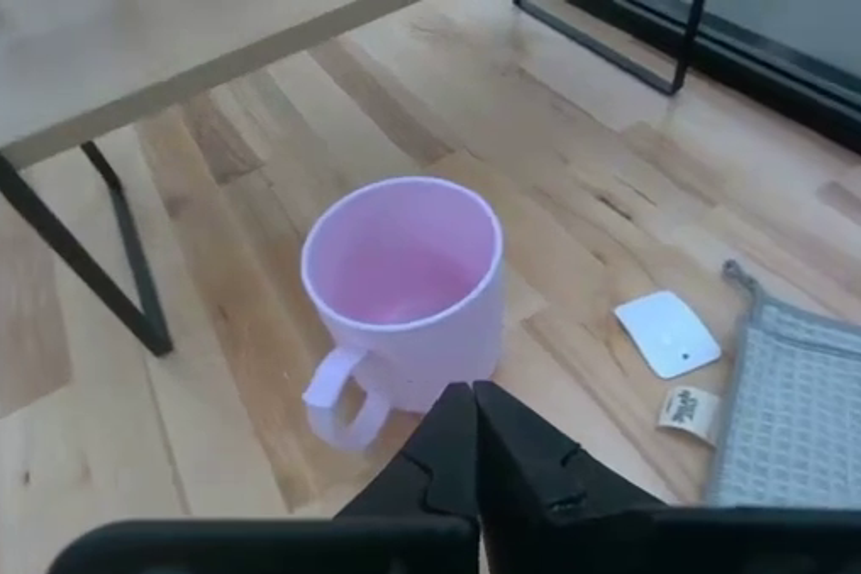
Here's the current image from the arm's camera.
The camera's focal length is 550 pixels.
Q1. Give your best guess for how wide the mug is. [inches] Round it.
A1. Probably around 3 inches.

Q2. the depth at the handle (inches)? Round it.
A2. 10 inches, roughly.

